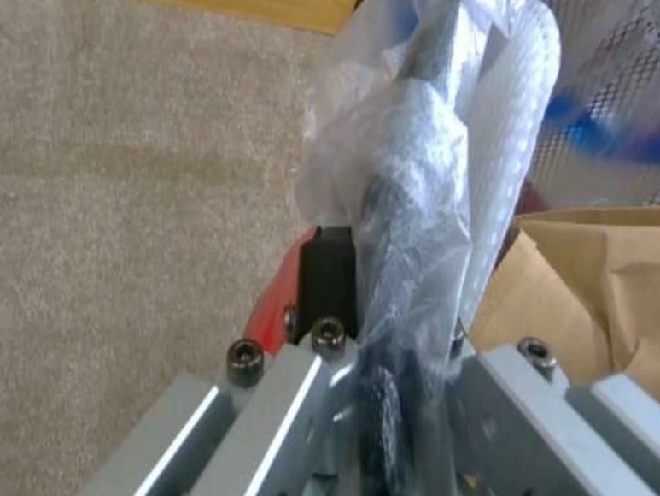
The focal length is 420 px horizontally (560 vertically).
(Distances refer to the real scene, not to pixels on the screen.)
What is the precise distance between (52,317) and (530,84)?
0.453 metres

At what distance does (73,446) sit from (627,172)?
44.6 centimetres

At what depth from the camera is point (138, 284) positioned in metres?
0.459

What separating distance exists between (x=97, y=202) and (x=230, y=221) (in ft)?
0.508

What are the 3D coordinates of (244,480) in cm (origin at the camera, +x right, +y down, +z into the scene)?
(-1.4, 2.8, 6.7)

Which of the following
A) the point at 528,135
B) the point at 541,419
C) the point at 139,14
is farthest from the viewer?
the point at 139,14

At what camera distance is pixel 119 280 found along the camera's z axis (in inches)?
17.78

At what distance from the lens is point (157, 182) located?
51.7 cm

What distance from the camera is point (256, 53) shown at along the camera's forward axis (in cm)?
68.1

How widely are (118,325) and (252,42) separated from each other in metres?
0.417

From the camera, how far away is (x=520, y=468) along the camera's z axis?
0.081 meters

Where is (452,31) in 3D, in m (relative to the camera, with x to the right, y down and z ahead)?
(0.036, -0.048, 0.121)

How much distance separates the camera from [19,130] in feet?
1.557

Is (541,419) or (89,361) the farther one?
(89,361)

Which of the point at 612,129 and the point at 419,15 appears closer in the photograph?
the point at 419,15

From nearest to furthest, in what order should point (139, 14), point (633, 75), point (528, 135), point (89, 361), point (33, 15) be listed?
point (528, 135), point (633, 75), point (89, 361), point (33, 15), point (139, 14)

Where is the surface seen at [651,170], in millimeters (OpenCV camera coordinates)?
(156, -28, 203)

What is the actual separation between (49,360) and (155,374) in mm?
98

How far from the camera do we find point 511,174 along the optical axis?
12.7 cm

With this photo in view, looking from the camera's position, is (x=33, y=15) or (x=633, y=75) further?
(x=33, y=15)

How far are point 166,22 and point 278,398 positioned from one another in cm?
66.1

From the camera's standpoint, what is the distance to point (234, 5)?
0.684 meters

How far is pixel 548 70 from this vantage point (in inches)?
4.98
